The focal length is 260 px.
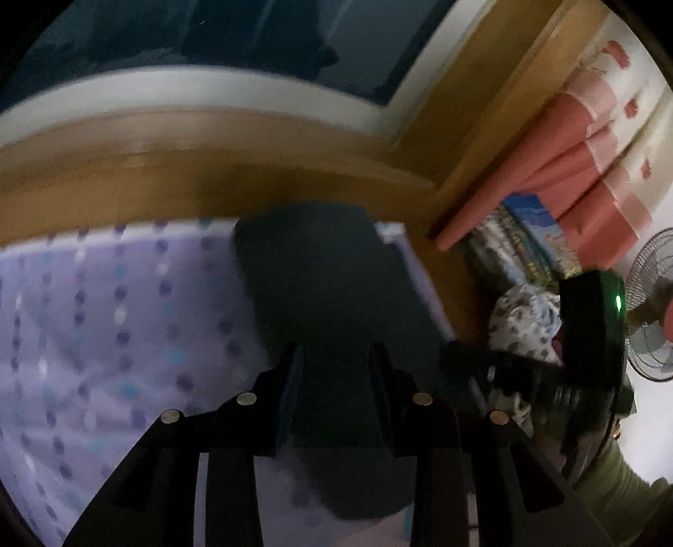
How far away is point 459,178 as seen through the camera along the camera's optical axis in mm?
299

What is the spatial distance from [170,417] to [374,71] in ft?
1.169

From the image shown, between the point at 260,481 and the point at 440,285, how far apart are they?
0.302 metres

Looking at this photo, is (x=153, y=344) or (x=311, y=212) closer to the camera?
(x=153, y=344)

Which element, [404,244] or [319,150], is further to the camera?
[404,244]

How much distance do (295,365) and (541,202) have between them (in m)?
0.569

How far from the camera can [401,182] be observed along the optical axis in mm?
278

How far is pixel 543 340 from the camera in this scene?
9.25 inches

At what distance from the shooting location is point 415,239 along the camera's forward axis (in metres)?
0.361

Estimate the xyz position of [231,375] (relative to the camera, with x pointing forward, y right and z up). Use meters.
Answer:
(0.165, -0.074, -0.067)

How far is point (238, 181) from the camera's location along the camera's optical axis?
0.203 meters

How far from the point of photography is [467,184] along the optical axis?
31.6 centimetres

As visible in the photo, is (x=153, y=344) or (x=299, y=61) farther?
(x=299, y=61)

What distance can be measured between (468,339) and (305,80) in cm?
36.6

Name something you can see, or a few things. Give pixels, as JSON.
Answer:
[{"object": "standing fan", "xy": [652, 307]}, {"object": "lilac spotted sheet", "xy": [105, 316]}]

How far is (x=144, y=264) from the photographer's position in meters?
0.175

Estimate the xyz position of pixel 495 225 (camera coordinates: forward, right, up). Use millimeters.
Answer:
(347, 255, 88)

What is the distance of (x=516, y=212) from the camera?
32.2 cm
